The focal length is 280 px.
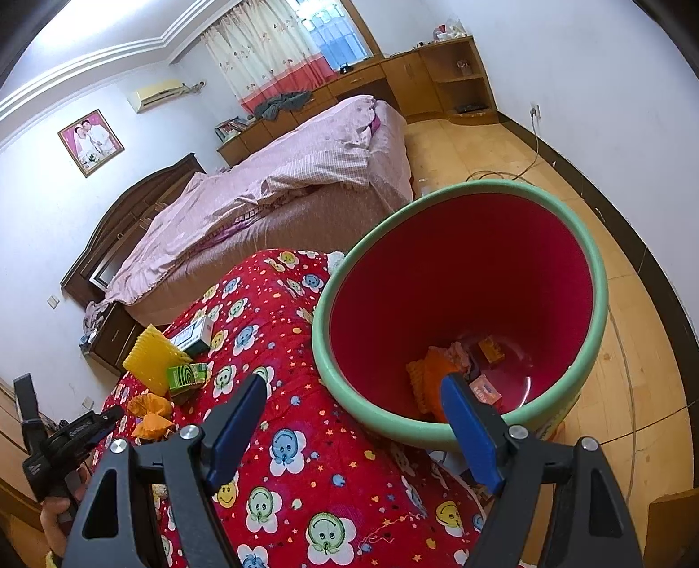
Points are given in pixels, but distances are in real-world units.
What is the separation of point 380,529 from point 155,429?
0.261 metres

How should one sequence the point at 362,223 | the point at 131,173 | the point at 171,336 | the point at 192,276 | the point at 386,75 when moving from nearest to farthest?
the point at 171,336 → the point at 362,223 → the point at 192,276 → the point at 131,173 → the point at 386,75

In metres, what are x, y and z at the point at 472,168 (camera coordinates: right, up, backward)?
(0.725, 0.701, -1.432)

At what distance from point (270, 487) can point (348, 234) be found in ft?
2.514

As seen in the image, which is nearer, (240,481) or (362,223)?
(240,481)

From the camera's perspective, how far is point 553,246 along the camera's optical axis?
0.200 meters

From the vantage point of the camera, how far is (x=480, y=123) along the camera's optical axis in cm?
186.5

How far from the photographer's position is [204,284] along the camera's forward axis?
44.57 inches

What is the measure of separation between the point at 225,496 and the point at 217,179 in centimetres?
266.2

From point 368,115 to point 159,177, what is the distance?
223.5 cm

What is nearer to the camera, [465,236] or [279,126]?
[465,236]

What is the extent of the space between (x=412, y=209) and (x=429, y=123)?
104.80 inches

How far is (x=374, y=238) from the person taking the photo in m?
0.290

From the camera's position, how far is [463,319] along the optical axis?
371 millimetres

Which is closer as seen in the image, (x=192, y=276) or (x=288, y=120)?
(x=192, y=276)

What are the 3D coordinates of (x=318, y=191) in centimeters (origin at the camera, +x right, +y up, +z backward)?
(-9.5, 28.1, -80.6)

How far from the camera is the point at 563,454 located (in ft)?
0.169

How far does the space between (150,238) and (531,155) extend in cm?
277.7

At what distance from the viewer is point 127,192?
1.830m

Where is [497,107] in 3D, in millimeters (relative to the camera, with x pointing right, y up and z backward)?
(1166, 1444, -1636)

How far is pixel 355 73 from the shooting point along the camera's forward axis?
231.0 cm

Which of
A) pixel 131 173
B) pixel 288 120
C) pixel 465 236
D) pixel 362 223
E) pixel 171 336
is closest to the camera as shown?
pixel 465 236

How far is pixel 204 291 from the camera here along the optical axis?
116.6 cm
